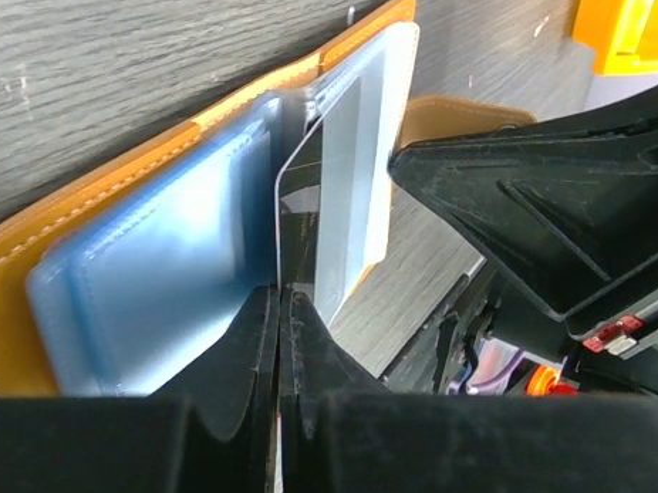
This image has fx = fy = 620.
Tell me which of the point at (x=299, y=137) and the point at (x=411, y=280) is more distant from the lens. Use a full sentence.
In this photo, of the point at (x=299, y=137) and the point at (x=411, y=280), the more distant one is the point at (x=411, y=280).

Distance of the point at (x=193, y=272) from camera < 260 millimetres? Write 1 for yes and 0 for no.
1

Please determine whether the point at (x=495, y=67) is closer to the camera than the point at (x=550, y=351). Write 1 for yes and 0 for no.
1

Let me know the depth of the point at (x=30, y=378). In millimeters, please. Use a full sentence.
The estimated depth of the point at (x=30, y=378) from the camera is 104 millimetres.

Estimate the true distance between the point at (x=411, y=280) and the point at (x=193, y=272). In millimeters, please. Use a full sentence.
Between the point at (x=411, y=280) and the point at (x=193, y=272), the distance is 198 millimetres.

Please report the distance between the lens and the point at (x=655, y=181). In millimeters, please. Use a full sentence.
The point at (x=655, y=181) sits 196 millimetres from the camera.

